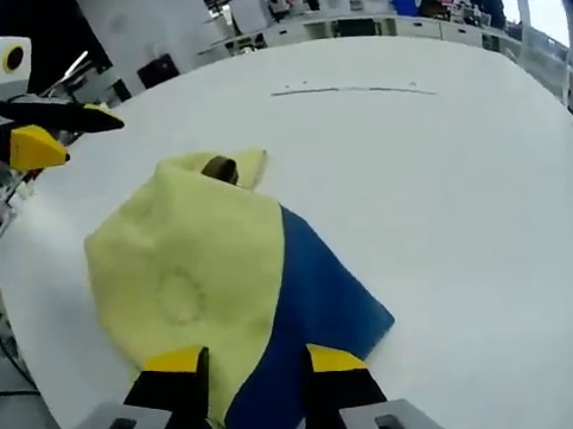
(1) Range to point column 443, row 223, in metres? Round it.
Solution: ~0.17 metres
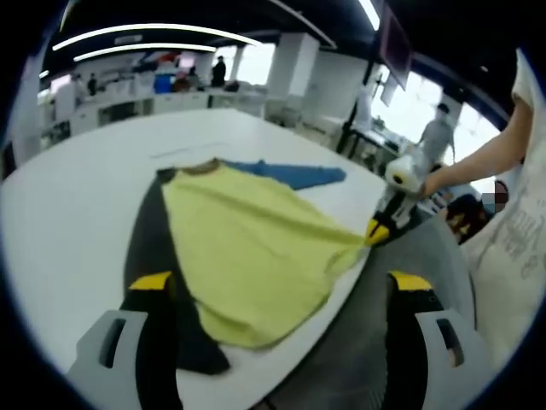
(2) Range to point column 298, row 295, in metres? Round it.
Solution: ~0.22 metres
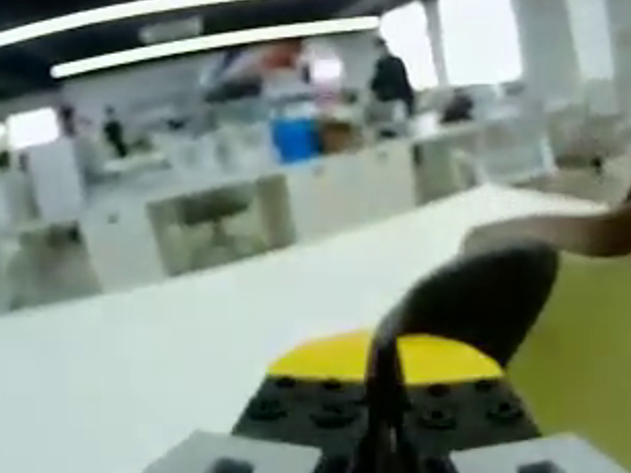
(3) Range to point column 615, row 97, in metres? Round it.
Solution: ~3.29 metres
